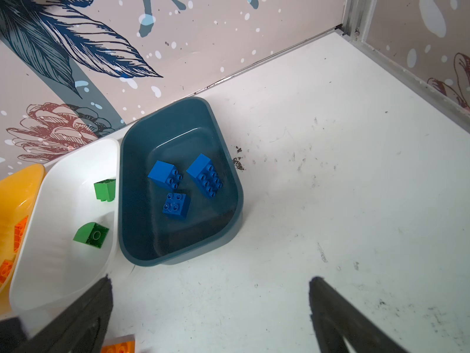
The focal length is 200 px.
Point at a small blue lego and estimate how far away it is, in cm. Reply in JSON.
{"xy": [201, 171], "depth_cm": 25.8}
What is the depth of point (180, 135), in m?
0.39
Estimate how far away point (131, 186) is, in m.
0.31
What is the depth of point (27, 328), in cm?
12.2
